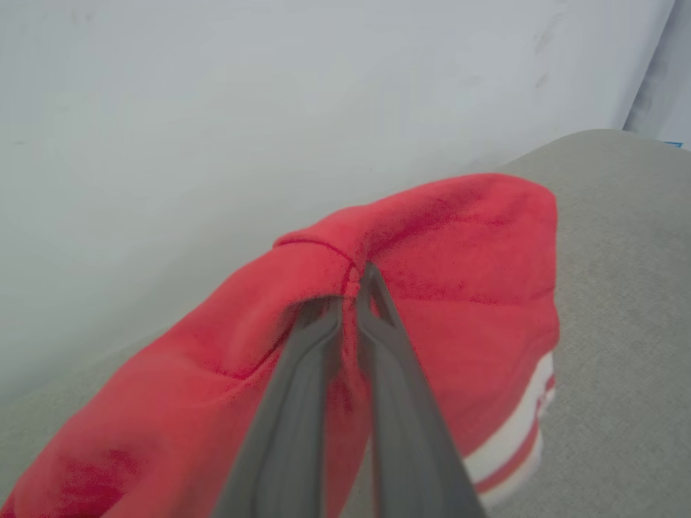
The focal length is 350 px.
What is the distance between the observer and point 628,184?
17.67 inches

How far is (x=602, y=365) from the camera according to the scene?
0.266 m

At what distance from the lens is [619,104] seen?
81.9 cm

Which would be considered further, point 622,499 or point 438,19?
point 438,19

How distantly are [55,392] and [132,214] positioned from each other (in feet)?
0.712

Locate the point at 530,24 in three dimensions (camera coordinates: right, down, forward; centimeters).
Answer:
(31.7, -40.2, 56.3)

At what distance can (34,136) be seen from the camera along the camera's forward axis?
355 millimetres

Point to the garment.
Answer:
(451, 288)

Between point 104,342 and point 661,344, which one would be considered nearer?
point 661,344

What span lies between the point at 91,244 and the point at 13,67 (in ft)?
0.664

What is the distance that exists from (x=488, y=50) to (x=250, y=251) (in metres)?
0.508

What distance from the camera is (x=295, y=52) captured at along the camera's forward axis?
0.424m

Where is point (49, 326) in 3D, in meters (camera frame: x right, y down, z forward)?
(-0.397, 0.091, 0.477)

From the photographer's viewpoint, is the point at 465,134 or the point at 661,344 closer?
the point at 661,344

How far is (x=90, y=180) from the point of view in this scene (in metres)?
0.402

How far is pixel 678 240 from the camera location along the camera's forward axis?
36.0cm

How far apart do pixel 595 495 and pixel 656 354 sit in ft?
0.439

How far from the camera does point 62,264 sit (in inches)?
17.25
